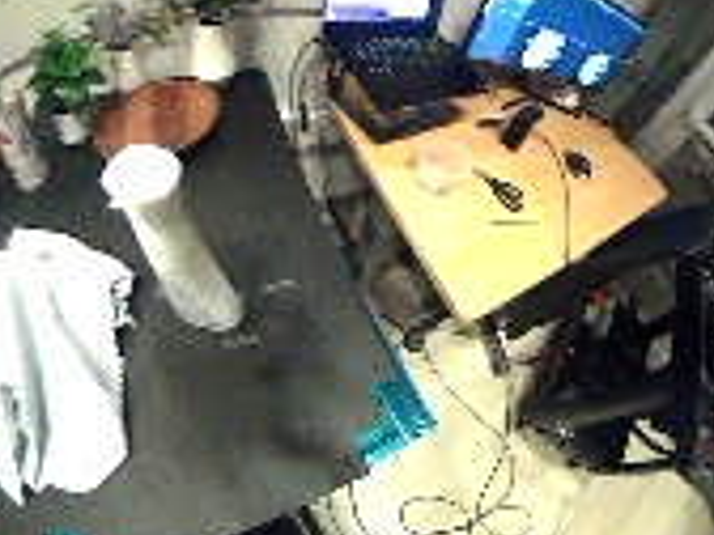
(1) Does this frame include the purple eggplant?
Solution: no
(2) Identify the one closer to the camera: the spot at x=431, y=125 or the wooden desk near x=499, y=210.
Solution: The wooden desk near x=499, y=210 sits closer.
